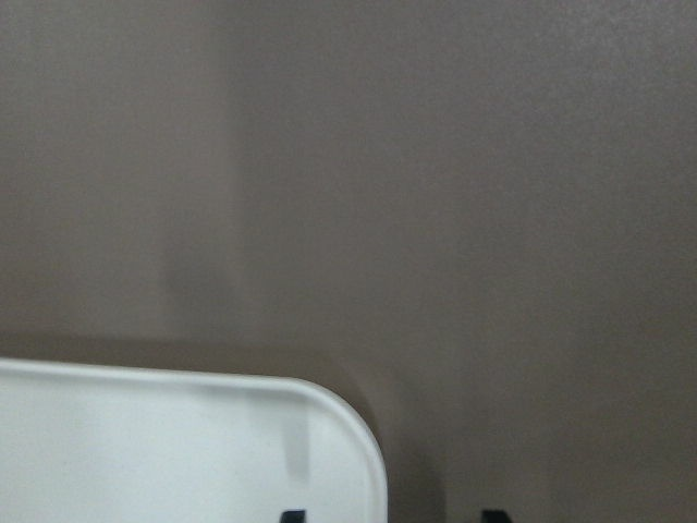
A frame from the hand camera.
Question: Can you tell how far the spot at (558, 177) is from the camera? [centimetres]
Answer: About 15.4 cm.

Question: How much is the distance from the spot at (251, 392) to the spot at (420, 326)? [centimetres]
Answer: Around 6.6 cm.

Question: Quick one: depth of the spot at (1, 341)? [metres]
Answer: Depth: 0.216 m.

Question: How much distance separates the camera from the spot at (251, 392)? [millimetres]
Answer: It's about 181 mm away.

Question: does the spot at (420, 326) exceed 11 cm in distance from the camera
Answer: yes

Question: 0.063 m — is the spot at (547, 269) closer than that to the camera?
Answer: no

